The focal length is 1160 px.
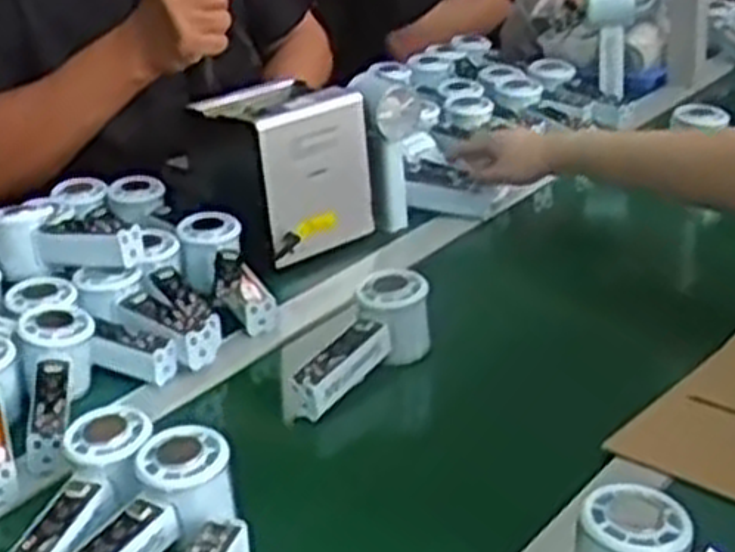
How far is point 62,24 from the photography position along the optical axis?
123.3 cm

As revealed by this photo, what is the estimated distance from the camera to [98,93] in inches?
44.90

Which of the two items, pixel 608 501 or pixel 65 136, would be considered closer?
pixel 608 501

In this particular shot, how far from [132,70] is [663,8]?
791mm

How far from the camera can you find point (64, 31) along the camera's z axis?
1.227m

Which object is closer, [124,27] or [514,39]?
[124,27]

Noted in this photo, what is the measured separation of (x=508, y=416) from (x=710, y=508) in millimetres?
455

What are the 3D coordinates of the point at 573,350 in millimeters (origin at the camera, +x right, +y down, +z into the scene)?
(198, 72, 1124)

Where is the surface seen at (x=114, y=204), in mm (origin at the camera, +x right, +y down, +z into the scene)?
(-244, -69, 1107)

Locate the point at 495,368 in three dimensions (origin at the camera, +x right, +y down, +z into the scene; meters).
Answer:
(0.128, 0.092, 1.163)

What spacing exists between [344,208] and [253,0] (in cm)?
50.0

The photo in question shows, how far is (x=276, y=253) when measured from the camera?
103.3cm

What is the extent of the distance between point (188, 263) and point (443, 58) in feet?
1.988

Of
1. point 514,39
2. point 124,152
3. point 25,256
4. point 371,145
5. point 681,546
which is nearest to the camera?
point 681,546

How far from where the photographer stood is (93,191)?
1.119 m

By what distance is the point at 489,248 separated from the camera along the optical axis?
1.129 m

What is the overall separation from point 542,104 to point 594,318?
0.316 meters

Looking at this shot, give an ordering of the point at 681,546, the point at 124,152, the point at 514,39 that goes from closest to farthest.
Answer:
the point at 681,546 → the point at 124,152 → the point at 514,39

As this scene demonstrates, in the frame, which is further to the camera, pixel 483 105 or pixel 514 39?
pixel 514 39

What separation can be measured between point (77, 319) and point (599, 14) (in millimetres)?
805

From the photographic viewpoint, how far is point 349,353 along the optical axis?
0.871 m

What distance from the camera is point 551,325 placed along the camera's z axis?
112.8 cm

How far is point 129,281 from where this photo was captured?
0.932m
